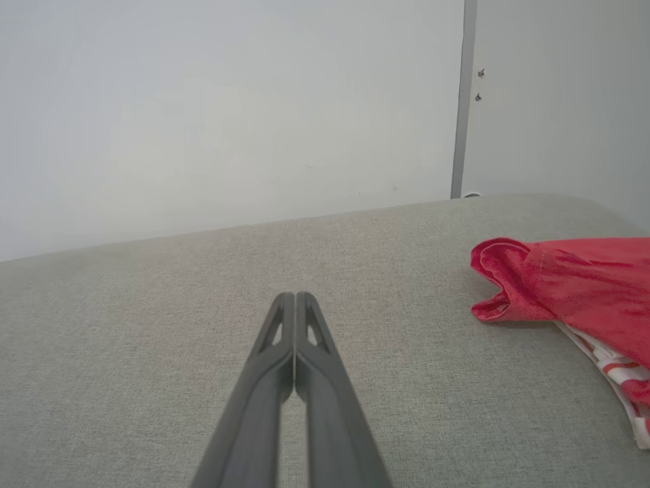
**Question:** Can you estimate how far the spot at pixel x=65, y=211 is from the spot at pixel x=499, y=141 in cm?
**Answer:** About 87.5cm

**Question:** what depth is the red shirt at pixel x=616, y=291 at
In cm, please.
**Answer:** About 22.8cm

**Question:** From where this photo was taken, how far away is the spot at pixel x=96, y=74 in cm?
**Answer:** About 52.8cm

